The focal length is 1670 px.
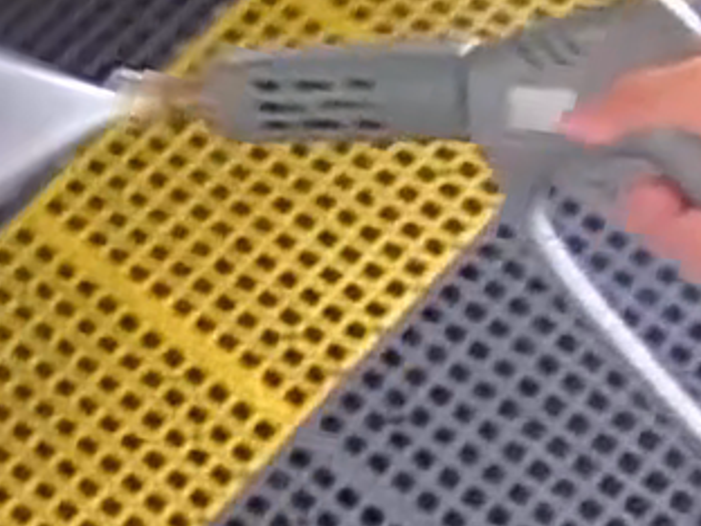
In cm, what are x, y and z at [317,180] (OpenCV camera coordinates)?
(-1.1, -2.8, 57.4)

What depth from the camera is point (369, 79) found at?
0.69 metres

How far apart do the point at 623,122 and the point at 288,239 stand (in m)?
0.14

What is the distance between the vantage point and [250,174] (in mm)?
576

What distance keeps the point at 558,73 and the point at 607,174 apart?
0.04m

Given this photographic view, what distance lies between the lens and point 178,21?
1898 millimetres

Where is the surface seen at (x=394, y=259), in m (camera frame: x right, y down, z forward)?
(0.015, -0.001, 0.564)

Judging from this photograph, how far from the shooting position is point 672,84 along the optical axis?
1.978ft

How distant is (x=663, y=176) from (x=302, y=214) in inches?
5.85

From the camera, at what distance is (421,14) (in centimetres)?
185.6

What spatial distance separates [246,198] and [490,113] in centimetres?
12.6

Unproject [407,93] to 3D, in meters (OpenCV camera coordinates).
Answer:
(0.023, -0.069, 0.686)

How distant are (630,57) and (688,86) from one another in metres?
0.03

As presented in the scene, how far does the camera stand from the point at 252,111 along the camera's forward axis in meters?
0.71

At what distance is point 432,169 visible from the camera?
0.57m

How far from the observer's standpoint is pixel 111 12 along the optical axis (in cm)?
188.9

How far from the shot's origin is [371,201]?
22.41 inches

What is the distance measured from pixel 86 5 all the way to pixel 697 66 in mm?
1368
